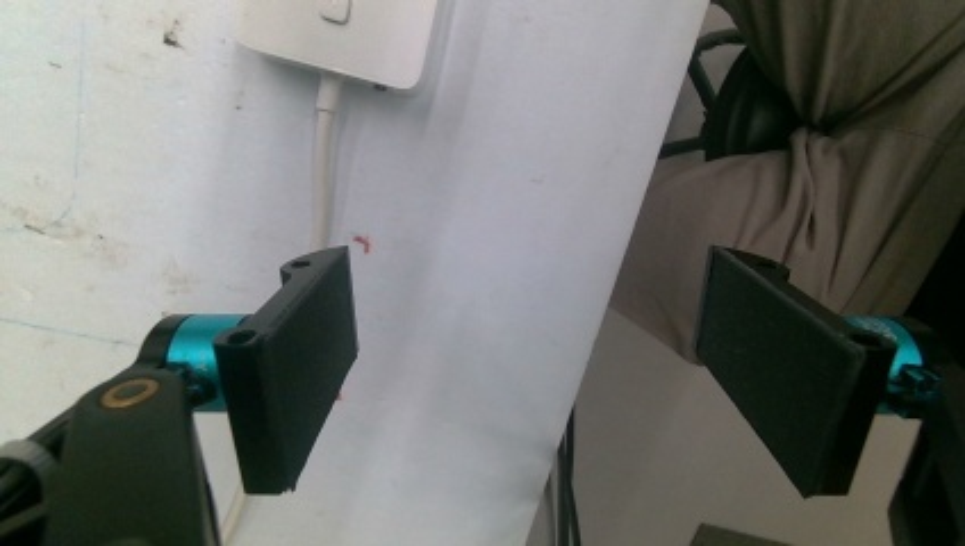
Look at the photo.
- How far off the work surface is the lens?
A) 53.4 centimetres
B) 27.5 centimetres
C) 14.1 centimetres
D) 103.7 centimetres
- B)
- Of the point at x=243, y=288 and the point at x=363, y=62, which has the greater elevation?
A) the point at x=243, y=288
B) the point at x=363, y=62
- B)
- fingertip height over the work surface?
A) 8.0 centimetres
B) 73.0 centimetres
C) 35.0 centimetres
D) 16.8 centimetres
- D)
